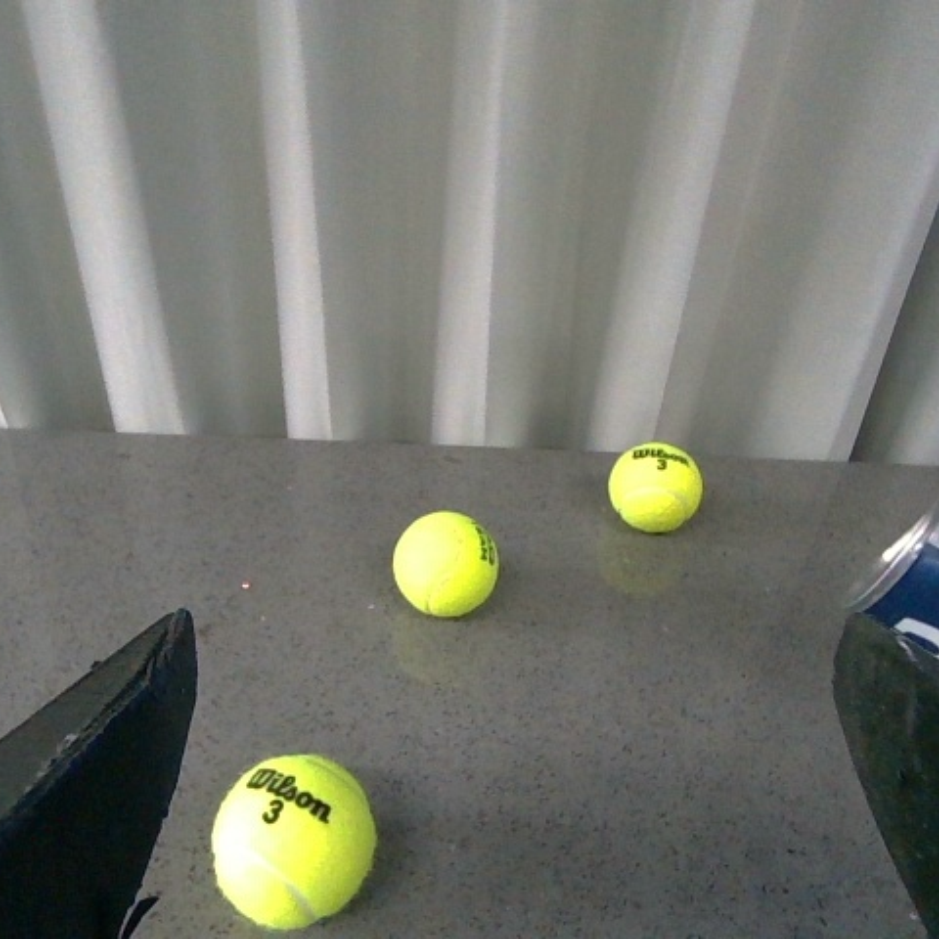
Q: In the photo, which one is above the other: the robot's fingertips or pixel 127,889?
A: the robot's fingertips
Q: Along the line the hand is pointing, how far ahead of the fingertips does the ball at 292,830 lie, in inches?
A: roughly 4.6 inches
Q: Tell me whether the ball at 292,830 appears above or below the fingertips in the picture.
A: below
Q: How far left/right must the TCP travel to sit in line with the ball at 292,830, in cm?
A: left by 6.5 centimetres
